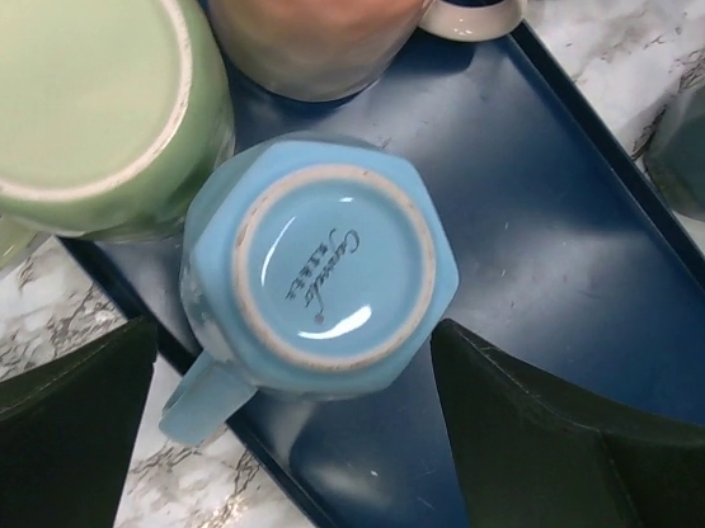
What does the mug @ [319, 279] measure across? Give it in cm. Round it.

7

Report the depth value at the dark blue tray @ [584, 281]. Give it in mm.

239

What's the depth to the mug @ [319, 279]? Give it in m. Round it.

0.11

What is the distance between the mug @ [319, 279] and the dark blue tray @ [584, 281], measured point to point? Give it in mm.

180

